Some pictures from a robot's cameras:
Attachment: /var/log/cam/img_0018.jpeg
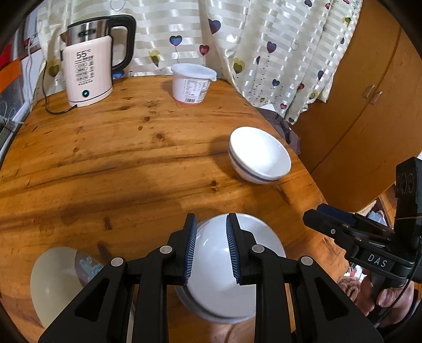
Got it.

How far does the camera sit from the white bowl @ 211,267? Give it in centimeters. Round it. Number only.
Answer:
13
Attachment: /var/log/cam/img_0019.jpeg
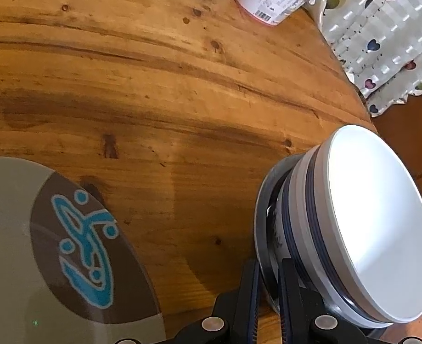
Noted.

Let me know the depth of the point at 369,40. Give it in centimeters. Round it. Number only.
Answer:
78
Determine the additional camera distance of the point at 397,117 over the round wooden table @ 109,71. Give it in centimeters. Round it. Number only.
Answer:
71
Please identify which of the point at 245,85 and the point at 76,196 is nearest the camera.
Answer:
point at 76,196
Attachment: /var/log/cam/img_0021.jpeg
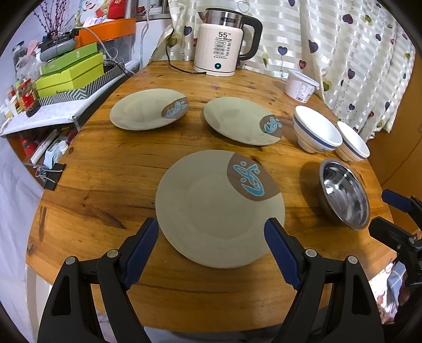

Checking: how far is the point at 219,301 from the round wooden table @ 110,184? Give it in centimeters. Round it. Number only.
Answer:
18
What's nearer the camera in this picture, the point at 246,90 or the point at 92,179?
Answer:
point at 92,179
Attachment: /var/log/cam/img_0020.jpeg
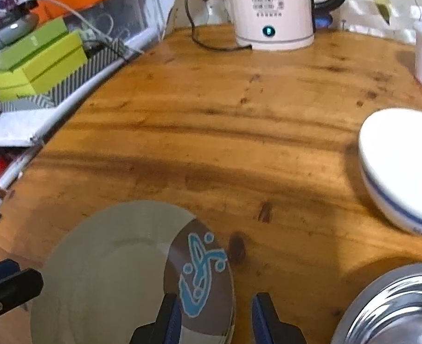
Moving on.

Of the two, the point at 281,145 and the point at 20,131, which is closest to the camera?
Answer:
point at 281,145
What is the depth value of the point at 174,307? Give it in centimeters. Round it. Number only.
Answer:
10
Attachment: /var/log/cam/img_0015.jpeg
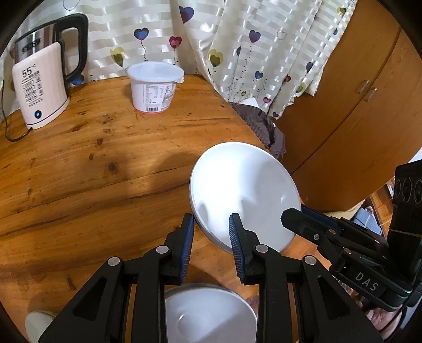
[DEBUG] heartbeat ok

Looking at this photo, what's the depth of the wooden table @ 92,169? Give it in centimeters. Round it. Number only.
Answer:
20
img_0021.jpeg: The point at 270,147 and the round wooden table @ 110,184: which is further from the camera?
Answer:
point at 270,147
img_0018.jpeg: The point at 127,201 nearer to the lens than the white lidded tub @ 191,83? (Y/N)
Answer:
Y
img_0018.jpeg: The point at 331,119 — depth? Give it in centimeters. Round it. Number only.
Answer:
71
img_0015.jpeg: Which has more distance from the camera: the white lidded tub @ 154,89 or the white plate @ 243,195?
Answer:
white lidded tub
